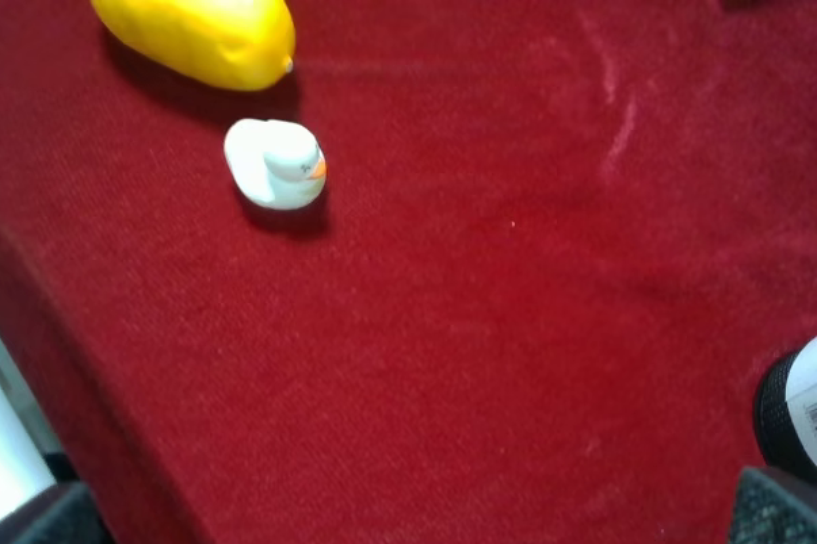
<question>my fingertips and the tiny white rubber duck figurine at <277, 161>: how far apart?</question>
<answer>~285 mm</answer>
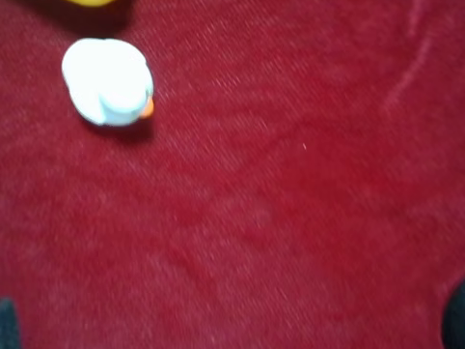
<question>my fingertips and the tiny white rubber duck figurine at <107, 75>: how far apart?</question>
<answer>~212 mm</answer>
